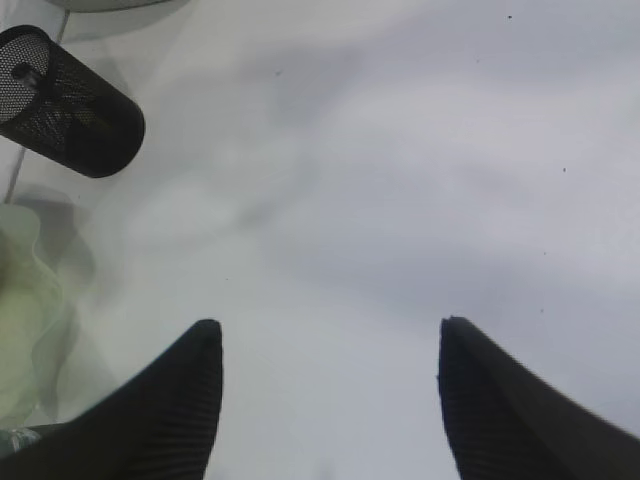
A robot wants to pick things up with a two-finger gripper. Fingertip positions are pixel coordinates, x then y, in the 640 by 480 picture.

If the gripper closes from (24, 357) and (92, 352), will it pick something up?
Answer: Yes

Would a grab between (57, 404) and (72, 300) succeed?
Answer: Yes

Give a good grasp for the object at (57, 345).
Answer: [[23, 351], [96, 348]]

